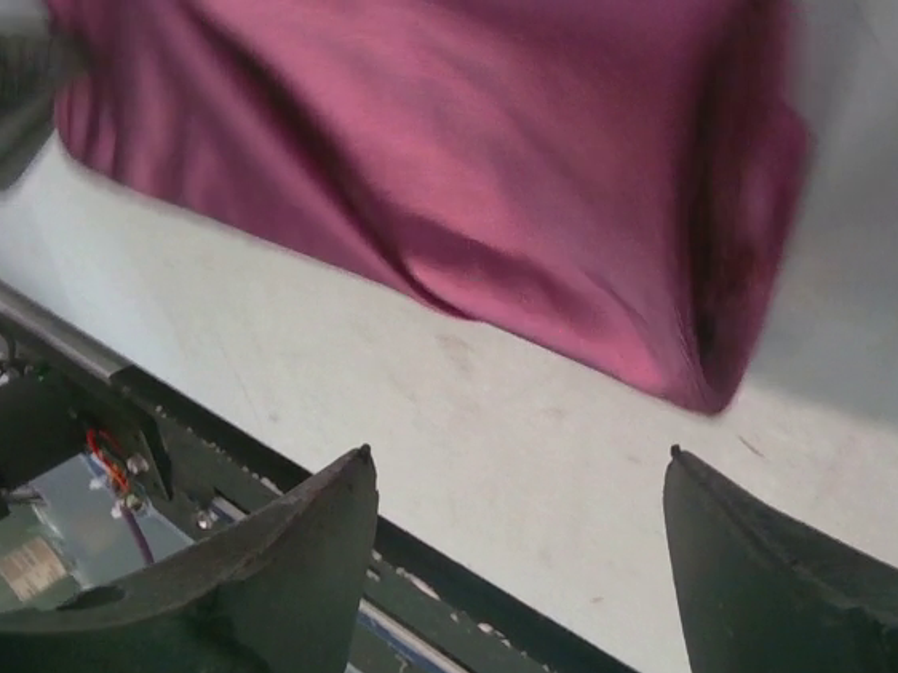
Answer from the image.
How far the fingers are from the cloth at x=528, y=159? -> Something like 7.1 centimetres.
